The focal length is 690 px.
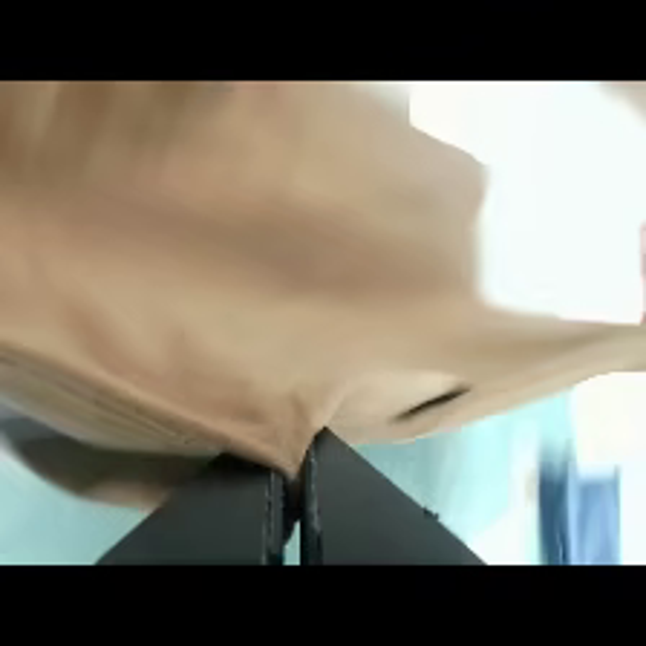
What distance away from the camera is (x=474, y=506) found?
72.0 centimetres

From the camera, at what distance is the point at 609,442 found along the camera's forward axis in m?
1.049

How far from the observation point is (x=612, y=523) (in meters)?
0.935

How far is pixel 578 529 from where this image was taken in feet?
2.787

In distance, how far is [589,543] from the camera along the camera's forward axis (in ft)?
2.847

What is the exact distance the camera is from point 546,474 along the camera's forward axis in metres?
0.867

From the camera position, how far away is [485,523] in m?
0.733

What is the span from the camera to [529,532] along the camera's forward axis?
0.810 meters

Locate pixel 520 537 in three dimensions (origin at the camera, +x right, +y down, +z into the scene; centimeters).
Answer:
(25.0, 23.2, 78.9)

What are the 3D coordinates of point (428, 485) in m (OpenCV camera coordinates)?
(0.120, 0.144, 0.656)

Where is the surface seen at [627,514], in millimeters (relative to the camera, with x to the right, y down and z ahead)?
(462, 256, 981)

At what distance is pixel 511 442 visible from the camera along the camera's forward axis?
0.803 metres

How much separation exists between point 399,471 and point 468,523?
13.7 centimetres
